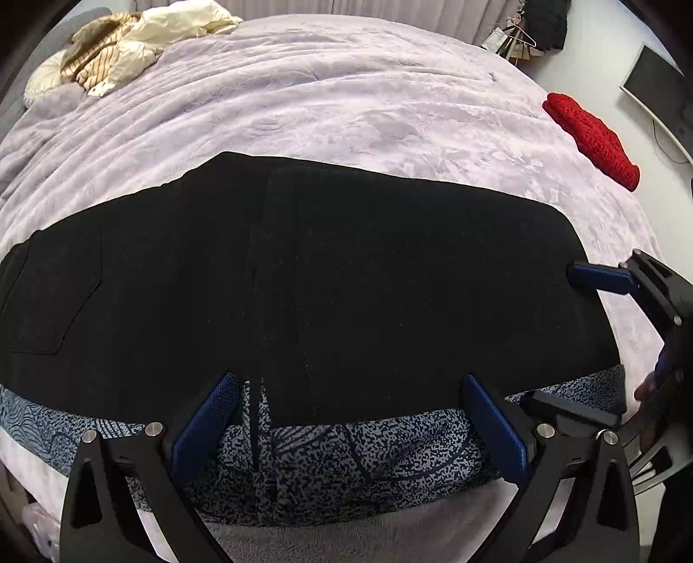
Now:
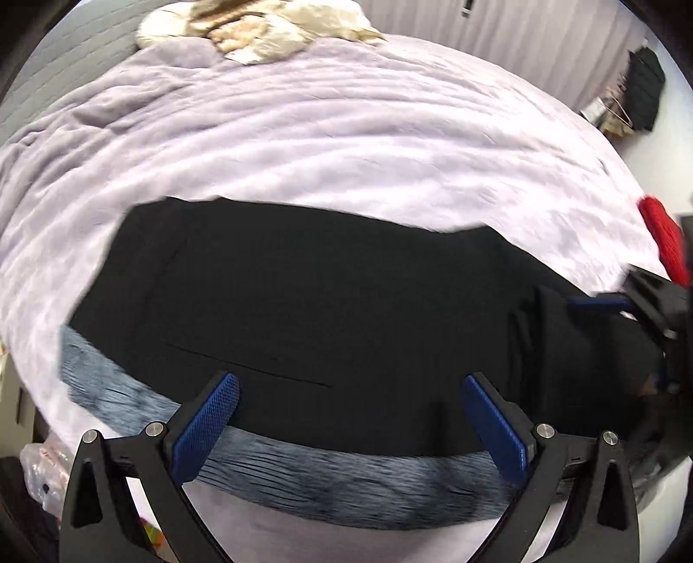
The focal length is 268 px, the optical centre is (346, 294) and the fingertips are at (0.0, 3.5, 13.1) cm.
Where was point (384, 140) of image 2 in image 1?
[190, 115]
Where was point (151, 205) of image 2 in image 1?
[6, 256]
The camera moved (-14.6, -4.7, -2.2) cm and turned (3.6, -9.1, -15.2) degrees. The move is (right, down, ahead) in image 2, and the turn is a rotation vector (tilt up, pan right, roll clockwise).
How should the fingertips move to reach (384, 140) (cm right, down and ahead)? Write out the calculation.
Match in image 1: (190, 115)
Lens distortion: too large to triangulate
Estimated depth ≈ 26.9 cm
Right of the camera ≈ 4.4 cm
Down from the camera ≈ -17.7 cm
From the fingertips = (right, down, depth) - fingertips = (4.4, -17.7, 26.9) - (0.0, 3.5, 13.1) = (4.4, -21.2, 13.8) cm
Is that point where the fingertips would close? no
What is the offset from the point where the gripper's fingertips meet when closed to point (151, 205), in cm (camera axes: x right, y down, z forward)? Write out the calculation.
Match in image 1: (6, 256)
Lens distortion: too large to triangulate
Estimated depth ≈ 17.4 cm
Right of the camera ≈ -16.7 cm
Down from the camera ≈ -7.6 cm
From the fingertips = (right, down, depth) - fingertips = (-16.7, -7.6, 17.4) - (0.0, 3.5, 13.1) = (-16.7, -11.1, 4.3) cm
Is that point where the fingertips would close? no
